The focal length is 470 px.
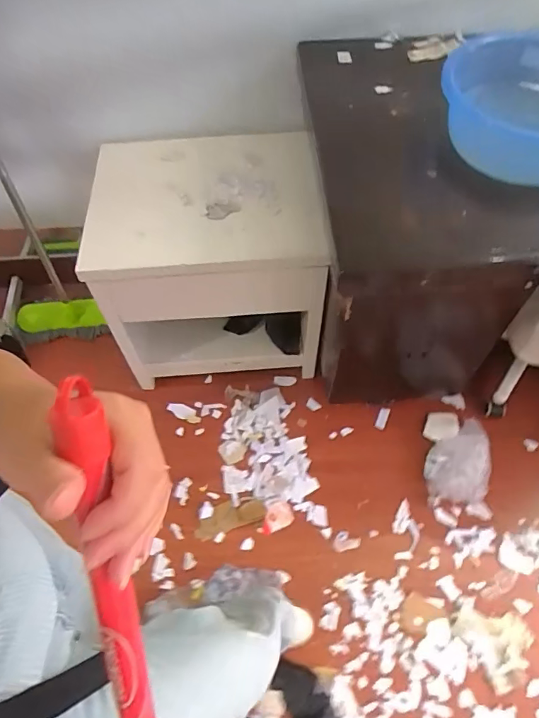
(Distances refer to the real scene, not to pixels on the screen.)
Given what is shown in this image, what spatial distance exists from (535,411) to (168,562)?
1123 millimetres

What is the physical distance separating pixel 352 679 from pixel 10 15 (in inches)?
69.05

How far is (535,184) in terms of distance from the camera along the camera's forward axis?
800 mm

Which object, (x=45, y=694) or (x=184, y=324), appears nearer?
(x=45, y=694)

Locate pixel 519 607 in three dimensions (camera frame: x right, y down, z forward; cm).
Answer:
(60.2, 59.8, 112.6)

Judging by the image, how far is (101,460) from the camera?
8.27 inches

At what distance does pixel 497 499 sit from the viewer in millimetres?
1375

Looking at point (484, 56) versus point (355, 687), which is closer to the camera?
point (484, 56)

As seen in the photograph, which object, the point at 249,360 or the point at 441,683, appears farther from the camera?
the point at 249,360

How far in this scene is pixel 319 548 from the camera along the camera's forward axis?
3.966 feet

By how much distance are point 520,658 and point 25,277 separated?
1.762 meters

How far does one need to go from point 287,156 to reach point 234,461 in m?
0.820

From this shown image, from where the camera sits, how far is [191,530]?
1243 millimetres

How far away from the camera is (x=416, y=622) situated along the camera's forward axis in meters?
1.116

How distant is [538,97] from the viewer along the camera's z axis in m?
0.897

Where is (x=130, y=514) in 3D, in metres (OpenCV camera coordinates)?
(-0.063, 0.070, 0.211)

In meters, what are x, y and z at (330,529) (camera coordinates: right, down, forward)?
(0.161, 0.450, 1.232)

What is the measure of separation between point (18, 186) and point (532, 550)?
65.44 inches

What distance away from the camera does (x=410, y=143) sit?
1071 millimetres

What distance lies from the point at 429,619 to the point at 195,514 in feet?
2.083

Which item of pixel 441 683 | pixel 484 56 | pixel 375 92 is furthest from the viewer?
pixel 441 683

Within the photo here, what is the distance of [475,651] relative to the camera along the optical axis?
107.6 centimetres

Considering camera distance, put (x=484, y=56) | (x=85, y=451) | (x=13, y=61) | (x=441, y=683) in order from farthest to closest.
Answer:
(x=13, y=61)
(x=441, y=683)
(x=484, y=56)
(x=85, y=451)
